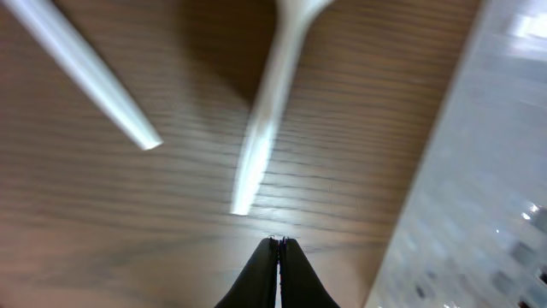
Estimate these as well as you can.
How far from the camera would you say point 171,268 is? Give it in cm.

16.7 cm.

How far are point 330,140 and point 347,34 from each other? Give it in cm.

About 4.9 cm, straight-line.

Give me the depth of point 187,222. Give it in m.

Maybe 0.153 m.

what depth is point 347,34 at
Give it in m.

Maybe 0.117 m.

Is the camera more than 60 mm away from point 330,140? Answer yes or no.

yes

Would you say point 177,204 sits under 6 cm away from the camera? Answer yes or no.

no

